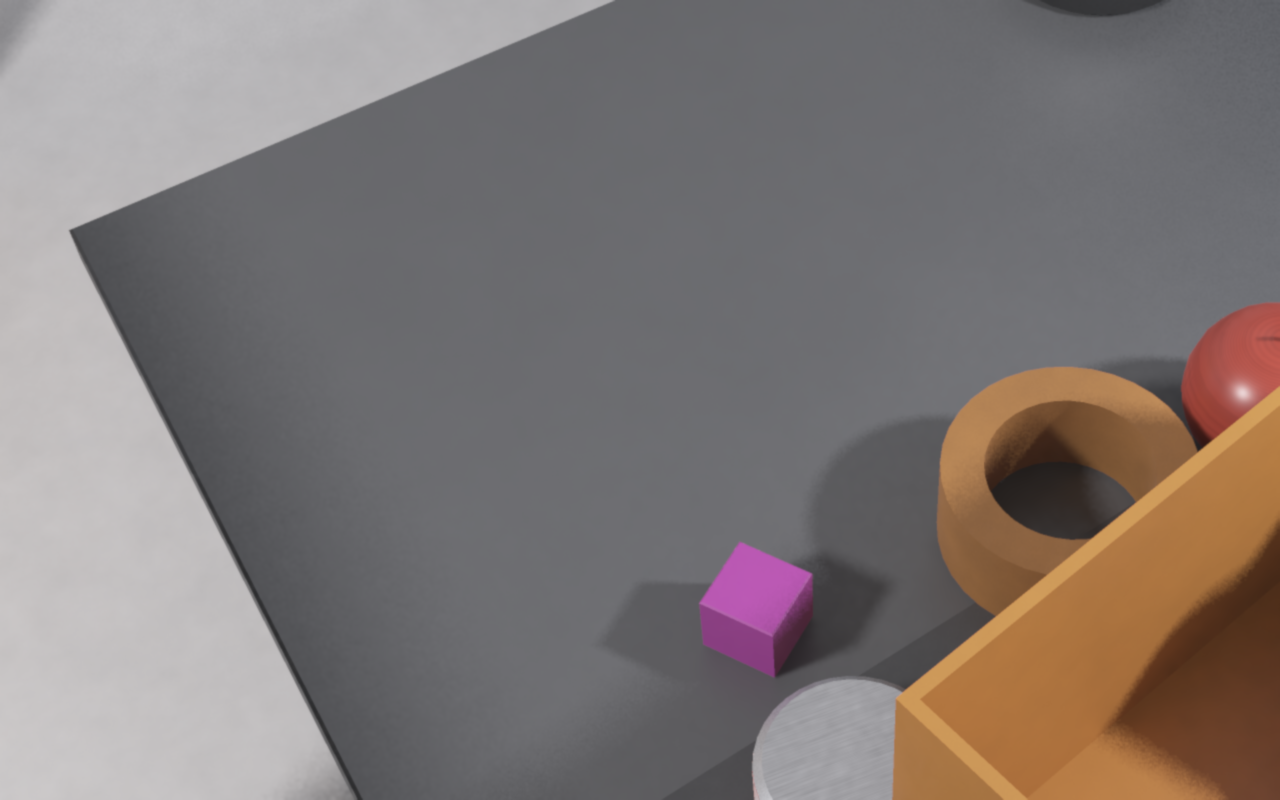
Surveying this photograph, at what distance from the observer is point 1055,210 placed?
1161mm

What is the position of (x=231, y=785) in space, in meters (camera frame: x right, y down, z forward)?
(-0.343, 0.323, 1.890)

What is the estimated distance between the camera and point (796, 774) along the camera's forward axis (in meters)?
0.937

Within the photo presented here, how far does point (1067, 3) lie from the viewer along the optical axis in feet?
4.062

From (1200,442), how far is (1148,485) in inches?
1.34

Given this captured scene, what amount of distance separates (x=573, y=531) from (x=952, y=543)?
17.9cm

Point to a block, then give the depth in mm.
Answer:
(756, 609), 987 mm

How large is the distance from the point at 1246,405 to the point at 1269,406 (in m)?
0.134

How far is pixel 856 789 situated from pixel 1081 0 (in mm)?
509

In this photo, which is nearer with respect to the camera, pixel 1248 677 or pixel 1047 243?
pixel 1248 677

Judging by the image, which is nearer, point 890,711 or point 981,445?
point 890,711

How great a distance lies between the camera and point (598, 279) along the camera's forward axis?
3.791 ft

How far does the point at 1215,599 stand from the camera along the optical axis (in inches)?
37.96

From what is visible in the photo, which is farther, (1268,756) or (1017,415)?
(1017,415)

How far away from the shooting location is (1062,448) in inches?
41.56

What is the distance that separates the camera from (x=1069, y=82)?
121.5cm

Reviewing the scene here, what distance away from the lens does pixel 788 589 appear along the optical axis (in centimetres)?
99.2

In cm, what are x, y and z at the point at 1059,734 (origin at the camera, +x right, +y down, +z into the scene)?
(17.4, 13.9, 93.4)
